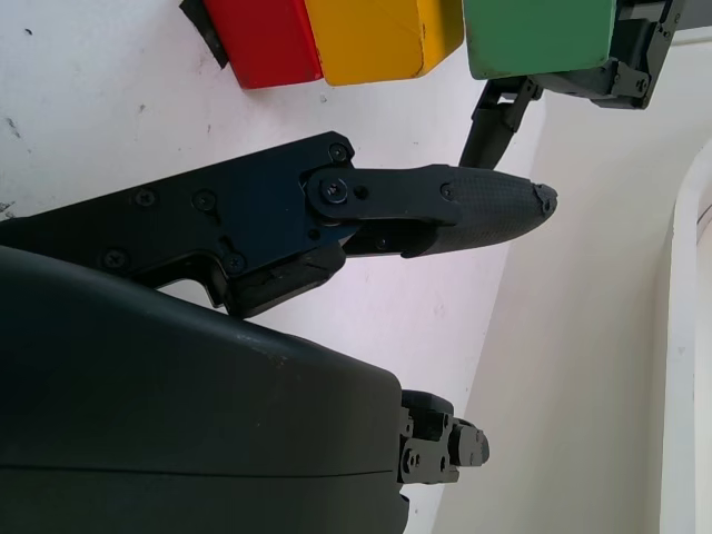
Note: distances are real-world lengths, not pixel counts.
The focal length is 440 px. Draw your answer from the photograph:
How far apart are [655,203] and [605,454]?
0.490 m

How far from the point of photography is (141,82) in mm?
168

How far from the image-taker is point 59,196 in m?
0.147

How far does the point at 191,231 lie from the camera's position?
0.076 m

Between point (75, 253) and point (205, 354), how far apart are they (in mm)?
28

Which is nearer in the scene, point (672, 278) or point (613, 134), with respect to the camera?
point (672, 278)

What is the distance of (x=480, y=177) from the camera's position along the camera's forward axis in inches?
4.08

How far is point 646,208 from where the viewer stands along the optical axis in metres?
0.821

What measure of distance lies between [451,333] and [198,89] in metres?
0.423

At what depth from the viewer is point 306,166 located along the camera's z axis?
3.46 inches

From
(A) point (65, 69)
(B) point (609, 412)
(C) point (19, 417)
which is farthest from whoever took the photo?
(B) point (609, 412)

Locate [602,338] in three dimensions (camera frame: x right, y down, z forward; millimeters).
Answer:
(386, 115, 709)

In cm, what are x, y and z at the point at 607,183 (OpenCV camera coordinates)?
(47.9, -16.8, 85.8)

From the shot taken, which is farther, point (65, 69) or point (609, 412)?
point (609, 412)

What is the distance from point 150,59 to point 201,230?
0.132 m

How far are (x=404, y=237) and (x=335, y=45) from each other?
114mm

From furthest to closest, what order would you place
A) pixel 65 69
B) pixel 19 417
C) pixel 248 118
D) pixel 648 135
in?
pixel 648 135 > pixel 248 118 > pixel 65 69 > pixel 19 417

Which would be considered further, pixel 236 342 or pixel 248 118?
pixel 248 118

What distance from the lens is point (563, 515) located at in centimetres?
58.2

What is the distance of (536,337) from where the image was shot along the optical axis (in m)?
0.713

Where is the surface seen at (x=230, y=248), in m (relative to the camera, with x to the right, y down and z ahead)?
(-0.024, -0.004, 0.079)

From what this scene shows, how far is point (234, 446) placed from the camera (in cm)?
6.5
